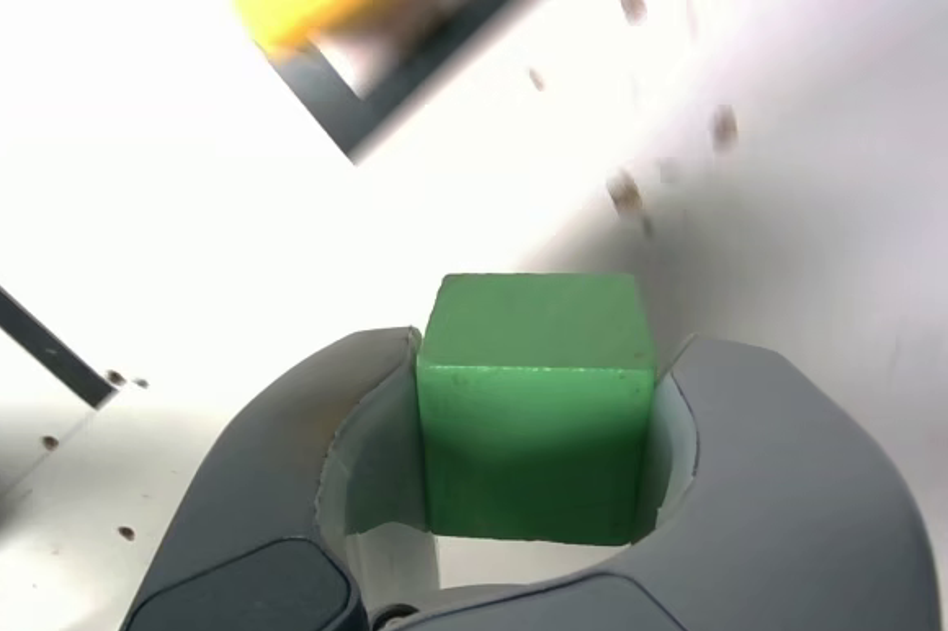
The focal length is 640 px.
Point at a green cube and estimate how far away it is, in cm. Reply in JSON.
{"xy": [535, 363], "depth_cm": 9.8}
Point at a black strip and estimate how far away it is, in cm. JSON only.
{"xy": [20, 327], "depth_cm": 30.9}
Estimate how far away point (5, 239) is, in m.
0.287
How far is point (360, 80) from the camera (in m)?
0.237
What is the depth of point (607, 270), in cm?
25.8
